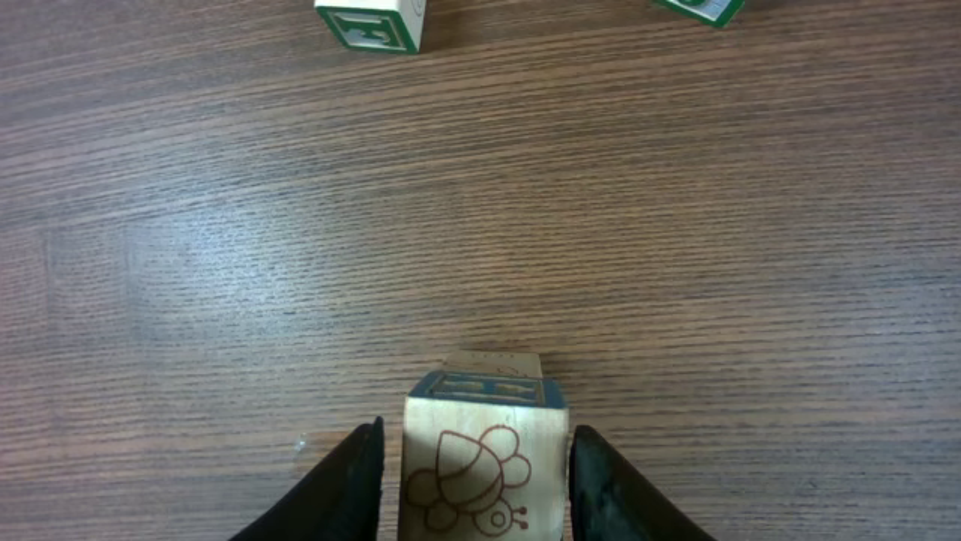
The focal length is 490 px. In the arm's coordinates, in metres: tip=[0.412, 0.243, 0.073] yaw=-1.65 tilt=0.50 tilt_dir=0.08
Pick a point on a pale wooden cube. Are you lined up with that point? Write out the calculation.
Pale wooden cube: pixel (485, 420)
Spot straight below the gripper: (474, 448)
Offset right in the image ~ 0.002 m
Offset up in the image ~ 0.007 m
Image right, in the arm's axes = (cos(yaw), sin(yaw)) = (cos(-1.65), sin(-1.65)) = (-0.079, -0.997)
Image up, in the arm's axes = (-sin(yaw), cos(yaw)) = (0.997, -0.079)
Move = offset right * image right + offset up * image up = 0.002 * (-0.079, -0.997) + 0.007 * (0.997, -0.079) = (0.007, -0.003) m
New position = tip + move = (0.412, 0.243) + (0.007, -0.003) = (0.419, 0.240) m
Length of the move = sqrt(0.007**2 + (-0.003)**2) = 0.008 m
Lined up (within 0.02 m)? 0.008 < 0.02, so yes
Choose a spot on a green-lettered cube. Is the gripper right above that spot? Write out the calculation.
Green-lettered cube: pixel (376, 24)
Spot straight below the gripper: (474, 448)
Offset right in the image ~ -0.042 m
Offset up in the image ~ 0.126 m
Image right, in the arm's axes = (cos(yaw), sin(yaw)) = (cos(-1.65), sin(-1.65)) = (-0.079, -0.997)
Image up, in the arm's axes = (-sin(yaw), cos(yaw)) = (0.997, -0.079)
Move = offset right * image right + offset up * image up = -0.042 * (-0.079, -0.997) + 0.126 * (0.997, -0.079) = (0.129, 0.032) m
New position = tip + move = (0.412, 0.243) + (0.129, 0.032) = (0.541, 0.275) m
Length of the move = sqrt(0.129**2 + 0.032**2) = 0.133 m
Lined up (within 0.02 m)? 0.133 >= 0.02, so no
